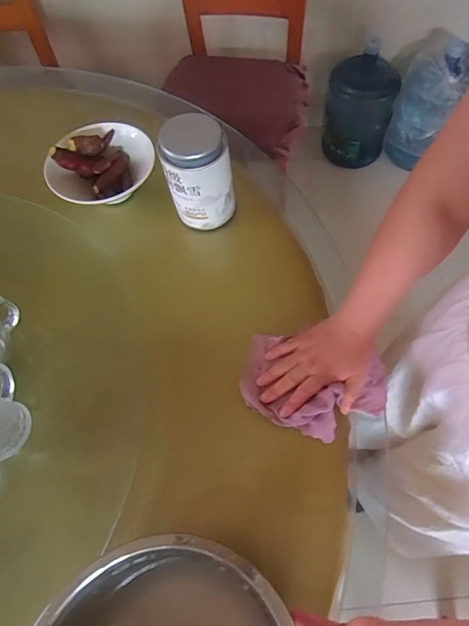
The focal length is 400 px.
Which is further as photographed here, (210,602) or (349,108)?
(349,108)

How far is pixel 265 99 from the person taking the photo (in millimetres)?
1285

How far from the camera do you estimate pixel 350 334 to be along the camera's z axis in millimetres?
526

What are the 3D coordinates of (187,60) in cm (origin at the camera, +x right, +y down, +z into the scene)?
(-15.5, -87.6, 134.3)

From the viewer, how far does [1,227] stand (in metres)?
0.766

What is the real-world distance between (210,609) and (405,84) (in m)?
1.532

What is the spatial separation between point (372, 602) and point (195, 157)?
1.159 meters

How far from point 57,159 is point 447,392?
2.200 ft

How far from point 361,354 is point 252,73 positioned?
115.9 centimetres

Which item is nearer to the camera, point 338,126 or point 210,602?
point 210,602

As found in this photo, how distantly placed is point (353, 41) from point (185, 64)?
1.935ft

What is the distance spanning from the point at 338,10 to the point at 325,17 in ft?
0.164

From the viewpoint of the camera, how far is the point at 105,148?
27.55 inches

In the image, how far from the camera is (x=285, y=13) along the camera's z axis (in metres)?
1.206

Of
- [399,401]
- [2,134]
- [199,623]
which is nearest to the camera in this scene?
[199,623]

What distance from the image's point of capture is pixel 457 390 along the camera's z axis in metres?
0.432

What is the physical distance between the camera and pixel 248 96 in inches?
50.62

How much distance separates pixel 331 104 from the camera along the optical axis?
1.366 m

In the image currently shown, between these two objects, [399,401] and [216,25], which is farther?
[216,25]

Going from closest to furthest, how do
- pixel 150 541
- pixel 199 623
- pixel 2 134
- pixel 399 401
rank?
pixel 150 541
pixel 199 623
pixel 399 401
pixel 2 134

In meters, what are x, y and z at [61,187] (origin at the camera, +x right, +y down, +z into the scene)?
(-0.283, -0.213, 0.684)

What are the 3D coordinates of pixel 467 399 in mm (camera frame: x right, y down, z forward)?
(257, 93, 421)

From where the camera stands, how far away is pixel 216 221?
2.173 feet
